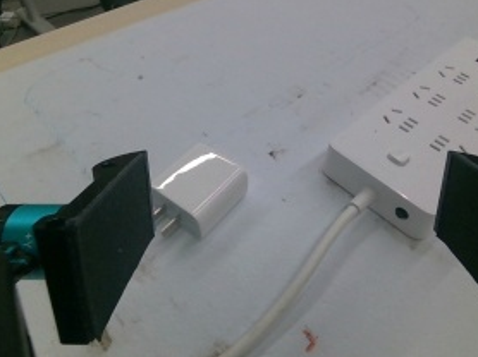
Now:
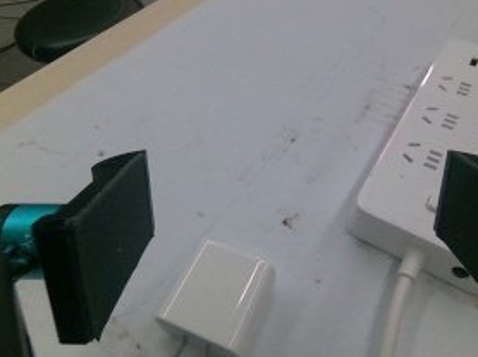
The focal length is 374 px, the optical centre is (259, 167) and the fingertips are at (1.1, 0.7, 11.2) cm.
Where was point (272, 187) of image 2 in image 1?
[269, 127]
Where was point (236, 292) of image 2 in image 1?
[211, 182]
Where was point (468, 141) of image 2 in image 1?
[446, 118]
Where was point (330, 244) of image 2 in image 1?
[303, 177]
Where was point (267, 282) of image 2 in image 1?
[239, 183]
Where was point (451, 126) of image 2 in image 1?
[436, 103]
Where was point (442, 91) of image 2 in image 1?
[440, 77]
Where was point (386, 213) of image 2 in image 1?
[352, 155]
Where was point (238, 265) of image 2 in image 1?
[221, 168]
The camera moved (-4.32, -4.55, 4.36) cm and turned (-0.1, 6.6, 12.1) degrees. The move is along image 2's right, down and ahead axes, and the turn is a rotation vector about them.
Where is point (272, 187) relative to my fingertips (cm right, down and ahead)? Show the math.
Same point in image 1: (269, 127)
Lens distortion: small
Without the rotation = (269, 127) rotated by (0.1, -6.6, -12.1) degrees = (217, 129)
Shift in y = 129 - 187 = -58 px
Pixels from centre = 129 - 167 = -38 px
Depth = (focal length * move down - pixels from centre * move ahead) / shift = (374 * (-4.55) - (-38) * 4.36) / (-58) = (-1701.7 - (-165.68)) / (-58) = -1536.02 / (-58) = 26.5 cm
Right of the camera = (x - centre x) * depth / focal length = (272 - 259) * 26.5 / 374 = 0.9 cm
Down from the camera = (y - centre y) * depth / focal length = (187 - 167) * 26.5 / 374 = 1.4 cm
Offset = (right, down, depth) - fingertips = (0.9, 1.4, 26.5) - (1.1, 0.7, 11.2) = (-0.2, 0.7, 15.3) cm
Between the fingers? no
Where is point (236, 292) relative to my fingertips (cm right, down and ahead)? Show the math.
Same point in image 1: (211, 182)
Lens distortion: small
Without the rotation = (211, 182) rotated by (0.1, -6.6, -12.1) degrees = (171, 196)
Shift in y = 196 - 292 = -96 px
Pixels from centre = 196 - 167 = 29 px
Depth = (focal length * move down - pixels from centre * move ahead) / shift = (374 * (-4.55) - 29 * 4.36) / (-96) = (-1701.7 - 126.44) / (-96) = -1828.14 / (-96) = 19.0 cm
Right of the camera = (x - centre x) * depth / focal length = (236 - 259) * 19.0 / 374 = -1.2 cm
Down from the camera = (y - centre y) * depth / focal length = (292 - 167) * 19.0 / 374 = 6.4 cm
Offset = (right, down, depth) - fingertips = (-1.2, 6.4, 19.0) - (1.1, 0.7, 11.2) = (-2.3, 5.7, 7.8) cm
Between the fingers? no
